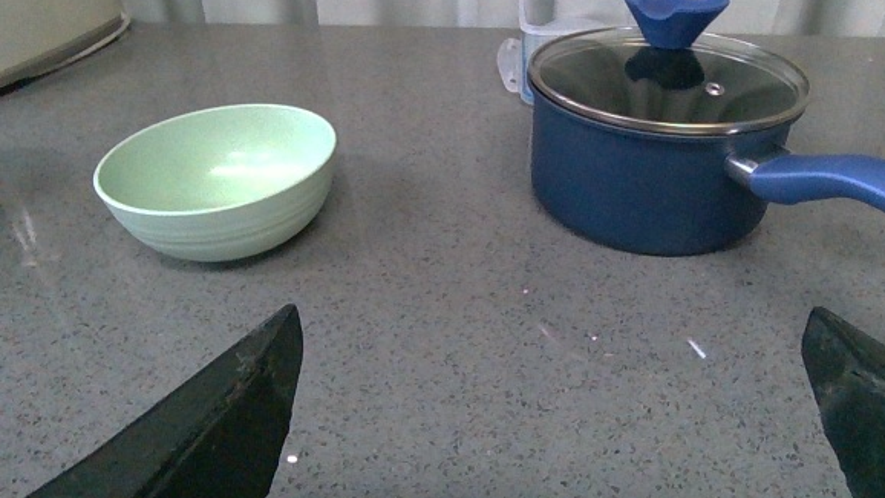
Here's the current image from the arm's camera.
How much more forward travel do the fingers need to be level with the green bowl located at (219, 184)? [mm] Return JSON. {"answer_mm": 287}
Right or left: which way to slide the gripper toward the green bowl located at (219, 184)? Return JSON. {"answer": "left"}
